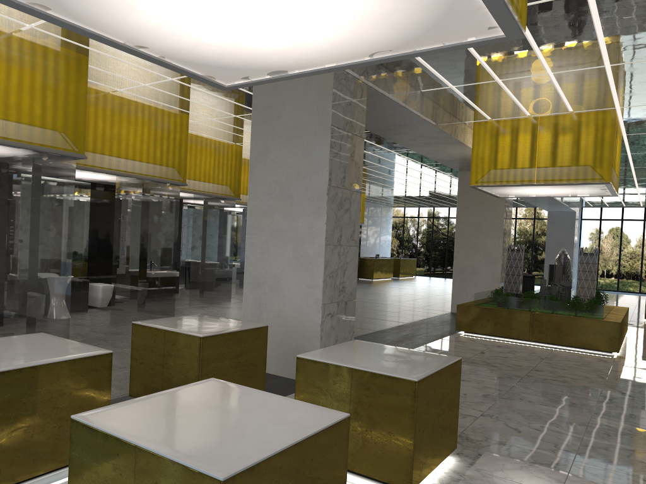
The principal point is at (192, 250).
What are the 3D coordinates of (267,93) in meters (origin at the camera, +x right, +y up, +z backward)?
(1.38, 2.85, -9.77)

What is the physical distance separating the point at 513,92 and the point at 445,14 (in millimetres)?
9505

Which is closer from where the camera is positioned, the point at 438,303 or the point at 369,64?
the point at 369,64

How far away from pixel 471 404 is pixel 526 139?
346 inches

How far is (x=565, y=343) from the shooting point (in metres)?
13.6

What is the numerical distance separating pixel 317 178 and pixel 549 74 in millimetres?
5663

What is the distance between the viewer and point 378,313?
19054mm

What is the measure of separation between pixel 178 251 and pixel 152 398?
18285 millimetres

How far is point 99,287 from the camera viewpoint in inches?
641

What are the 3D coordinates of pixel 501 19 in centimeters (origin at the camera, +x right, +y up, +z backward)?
(232, 173, -404)

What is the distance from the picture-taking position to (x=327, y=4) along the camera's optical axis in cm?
397

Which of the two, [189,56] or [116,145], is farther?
[116,145]

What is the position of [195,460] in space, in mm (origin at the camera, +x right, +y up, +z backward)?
(16, -1160, -2969)

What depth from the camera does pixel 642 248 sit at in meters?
36.4

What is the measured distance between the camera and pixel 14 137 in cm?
965

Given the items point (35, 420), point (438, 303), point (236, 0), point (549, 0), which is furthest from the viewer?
point (438, 303)

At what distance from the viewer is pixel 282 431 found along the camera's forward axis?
3489mm

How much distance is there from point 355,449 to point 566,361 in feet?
31.2

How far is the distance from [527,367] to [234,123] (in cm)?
989

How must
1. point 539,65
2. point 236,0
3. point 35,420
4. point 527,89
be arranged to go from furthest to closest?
point 527,89 > point 539,65 > point 35,420 > point 236,0

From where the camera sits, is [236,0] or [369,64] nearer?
[236,0]

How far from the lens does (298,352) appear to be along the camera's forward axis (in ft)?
30.6

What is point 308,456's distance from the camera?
11.3 ft
